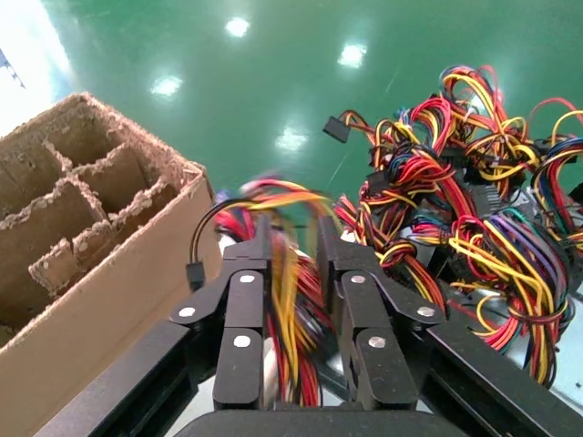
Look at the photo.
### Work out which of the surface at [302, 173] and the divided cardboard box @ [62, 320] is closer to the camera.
divided cardboard box @ [62, 320]

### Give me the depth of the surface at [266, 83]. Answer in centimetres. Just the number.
212.7

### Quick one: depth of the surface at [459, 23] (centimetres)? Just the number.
254.7

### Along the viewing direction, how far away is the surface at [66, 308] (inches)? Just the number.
15.4

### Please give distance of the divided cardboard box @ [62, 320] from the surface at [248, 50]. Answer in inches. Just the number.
86.9

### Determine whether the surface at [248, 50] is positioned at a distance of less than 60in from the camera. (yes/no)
no

